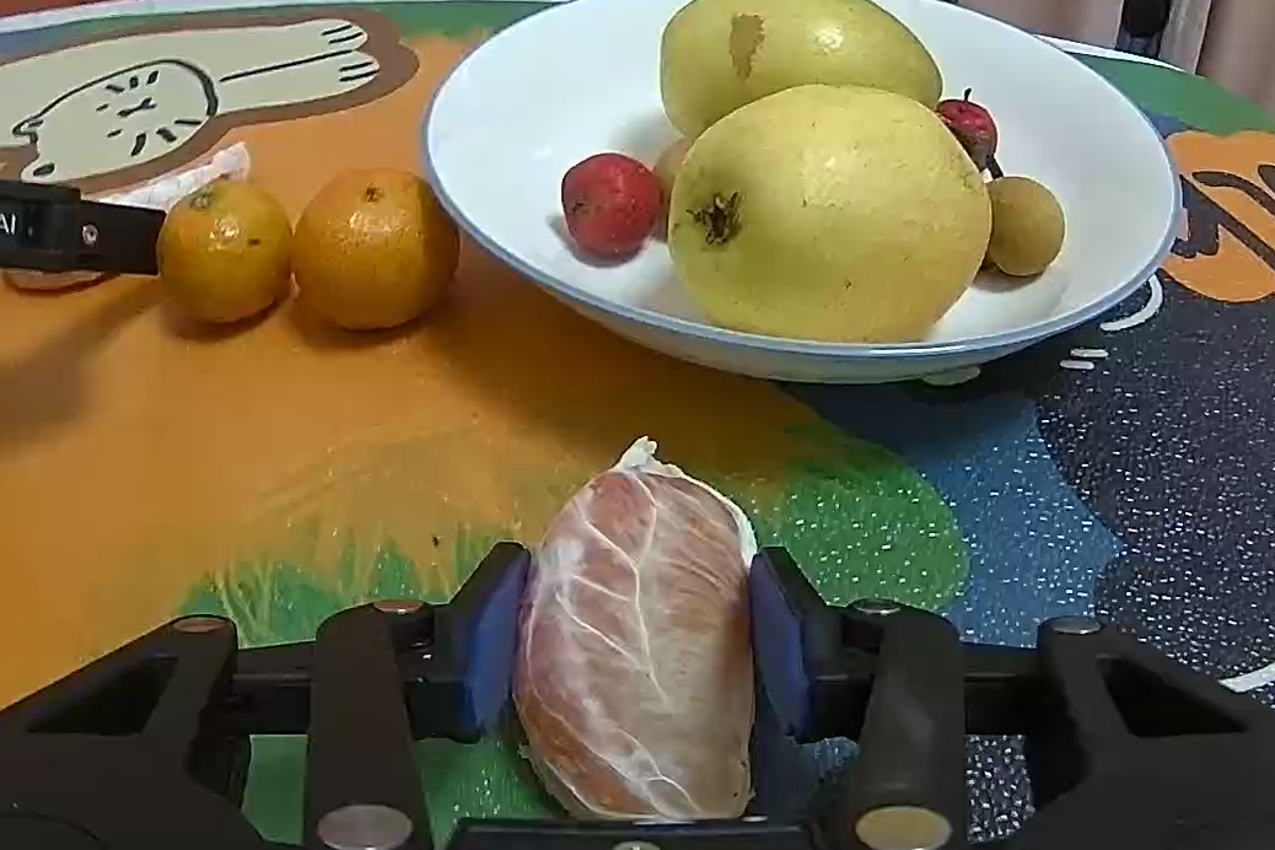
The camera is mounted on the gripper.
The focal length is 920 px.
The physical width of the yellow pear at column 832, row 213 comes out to 6.7 cm.
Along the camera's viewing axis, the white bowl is 27.9 cm out.
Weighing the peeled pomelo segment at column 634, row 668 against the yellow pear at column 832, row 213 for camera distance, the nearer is the peeled pomelo segment.
